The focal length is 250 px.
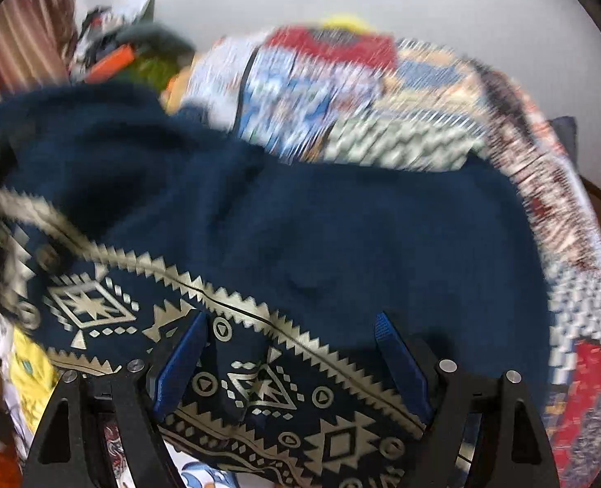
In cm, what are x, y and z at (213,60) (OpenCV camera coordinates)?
(-14.4, -31.9, 33.0)

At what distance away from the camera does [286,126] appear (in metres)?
0.345

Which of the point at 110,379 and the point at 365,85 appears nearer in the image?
the point at 110,379

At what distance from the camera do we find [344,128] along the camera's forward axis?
278 mm

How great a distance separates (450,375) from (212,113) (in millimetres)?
398

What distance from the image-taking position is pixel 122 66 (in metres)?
0.766

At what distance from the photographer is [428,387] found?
0.063 meters

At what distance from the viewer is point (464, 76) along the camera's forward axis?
0.885ft

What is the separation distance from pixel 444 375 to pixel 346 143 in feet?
0.854

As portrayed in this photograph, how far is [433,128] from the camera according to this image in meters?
0.238

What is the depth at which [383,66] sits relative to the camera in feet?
1.115

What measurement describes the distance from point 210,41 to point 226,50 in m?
1.055

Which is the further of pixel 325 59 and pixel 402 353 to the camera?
pixel 325 59

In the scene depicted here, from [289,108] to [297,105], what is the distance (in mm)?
13

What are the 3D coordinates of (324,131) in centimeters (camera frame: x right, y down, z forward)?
(3.1, -14.2, 29.4)

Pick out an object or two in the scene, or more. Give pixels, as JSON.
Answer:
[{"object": "navy sweater", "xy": [338, 232]}]

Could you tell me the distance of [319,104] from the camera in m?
0.337

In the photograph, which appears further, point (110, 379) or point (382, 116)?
point (382, 116)
